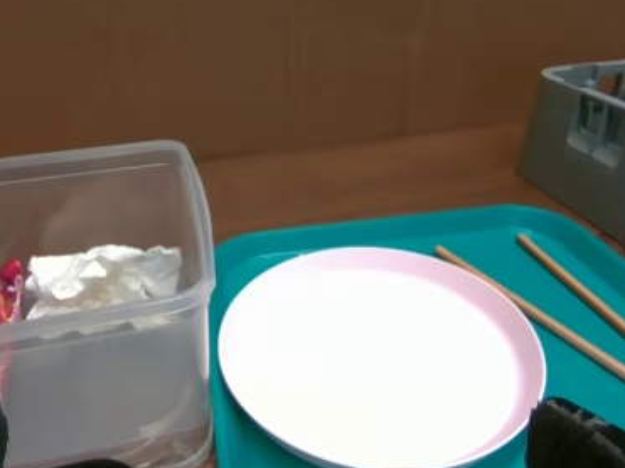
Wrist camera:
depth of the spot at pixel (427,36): 615 mm
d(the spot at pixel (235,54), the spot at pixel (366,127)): 179 mm
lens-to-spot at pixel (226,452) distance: 272 mm
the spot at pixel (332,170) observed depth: 587 mm
